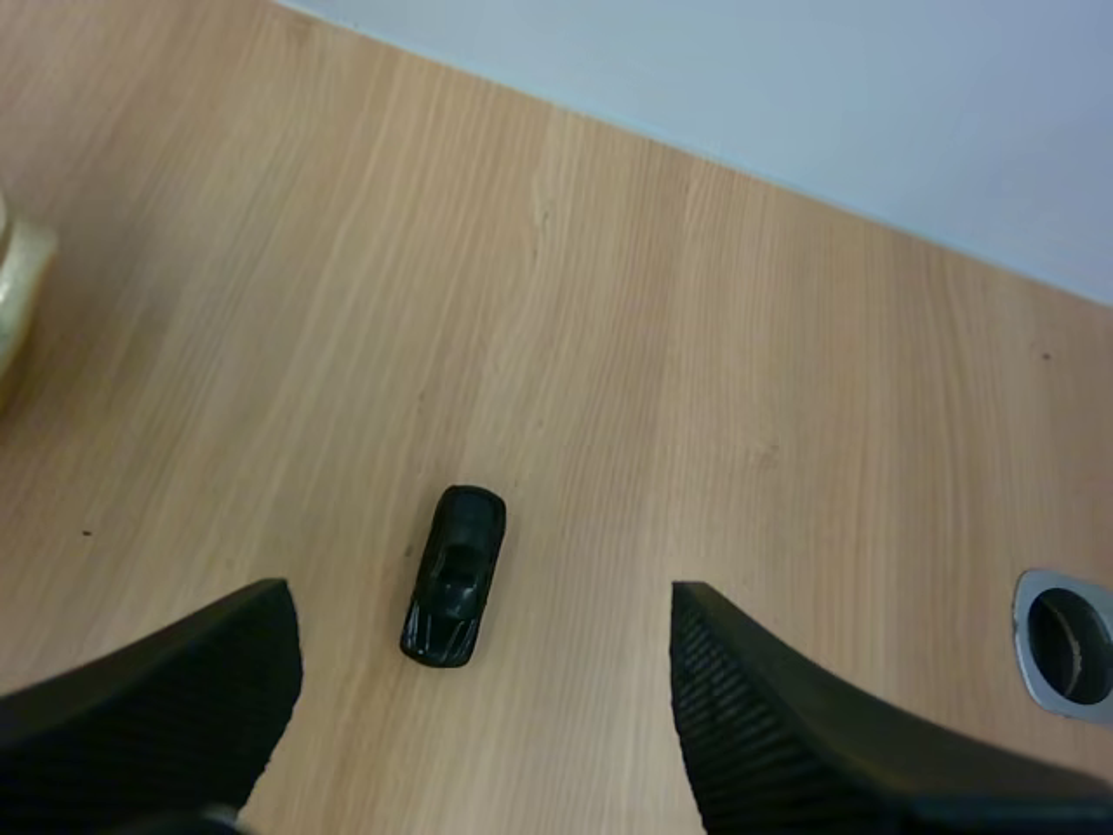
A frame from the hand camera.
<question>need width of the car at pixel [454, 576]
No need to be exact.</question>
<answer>about 3 centimetres</answer>
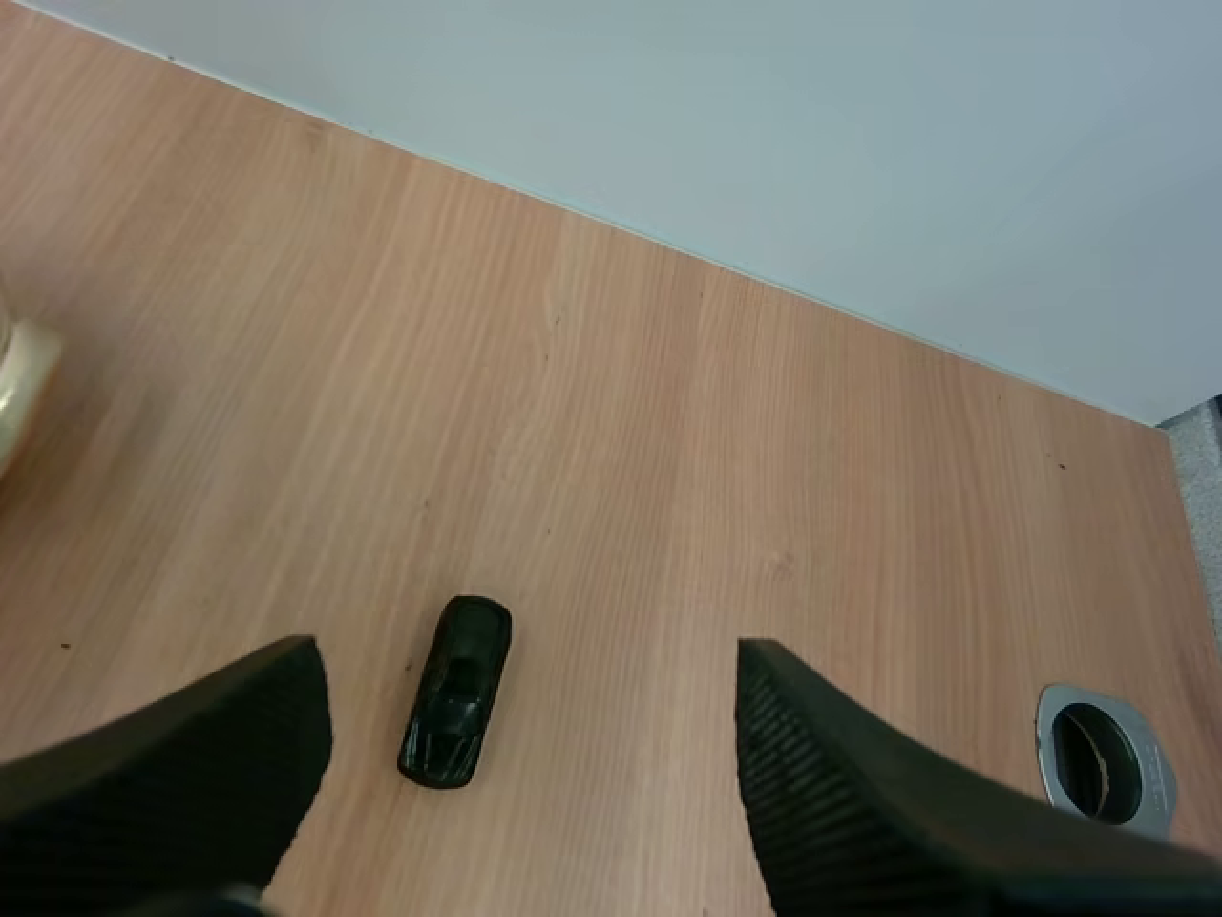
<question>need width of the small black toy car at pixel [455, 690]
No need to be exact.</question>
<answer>about 3 centimetres</answer>
